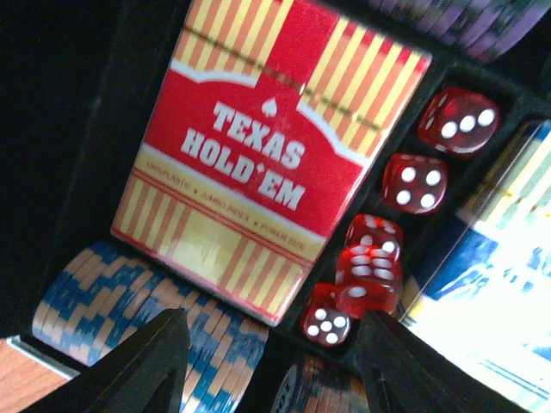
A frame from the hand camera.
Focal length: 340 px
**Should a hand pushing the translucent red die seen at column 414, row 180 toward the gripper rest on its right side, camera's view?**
yes

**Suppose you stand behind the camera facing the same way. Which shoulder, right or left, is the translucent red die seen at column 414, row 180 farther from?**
left

